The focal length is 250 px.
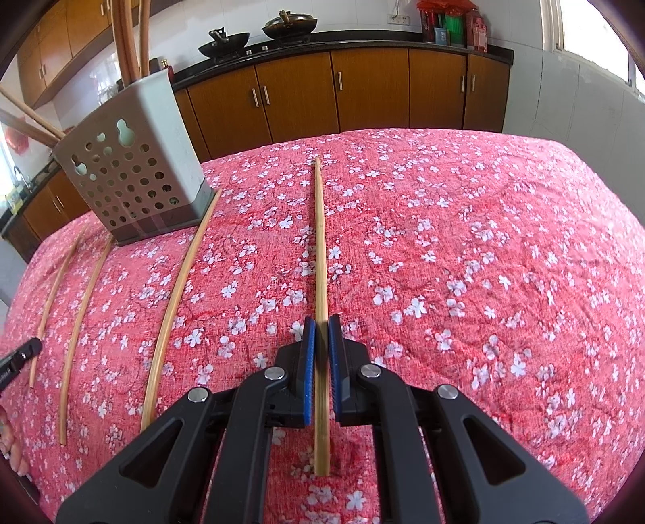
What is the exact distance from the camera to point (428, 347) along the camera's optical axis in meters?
0.110

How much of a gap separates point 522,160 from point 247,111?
1233 millimetres

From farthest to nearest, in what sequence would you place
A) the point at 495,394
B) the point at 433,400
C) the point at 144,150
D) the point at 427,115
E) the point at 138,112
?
the point at 427,115 → the point at 144,150 → the point at 138,112 → the point at 495,394 → the point at 433,400

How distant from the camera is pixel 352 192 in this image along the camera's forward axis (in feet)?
0.660

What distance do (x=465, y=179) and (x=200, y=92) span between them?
4.276 ft

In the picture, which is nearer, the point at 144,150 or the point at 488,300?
the point at 488,300

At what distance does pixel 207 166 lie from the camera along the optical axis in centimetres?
28.0

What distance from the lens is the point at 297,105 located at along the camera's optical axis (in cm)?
108.1

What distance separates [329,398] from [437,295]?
0.263ft

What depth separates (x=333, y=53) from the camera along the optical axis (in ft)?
2.891

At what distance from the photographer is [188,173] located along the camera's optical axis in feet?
0.596

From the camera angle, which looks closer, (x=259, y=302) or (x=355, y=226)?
(x=259, y=302)

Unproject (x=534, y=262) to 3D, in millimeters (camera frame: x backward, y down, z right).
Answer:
(-130, 0, 153)

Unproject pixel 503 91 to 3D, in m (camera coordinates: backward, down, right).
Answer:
(-0.959, -1.066, 1.135)

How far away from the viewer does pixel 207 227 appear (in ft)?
0.650

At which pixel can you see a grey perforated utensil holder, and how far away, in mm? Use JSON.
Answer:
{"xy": [133, 177], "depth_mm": 156}

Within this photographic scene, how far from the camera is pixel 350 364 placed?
0.082 meters

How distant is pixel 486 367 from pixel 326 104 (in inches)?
51.75
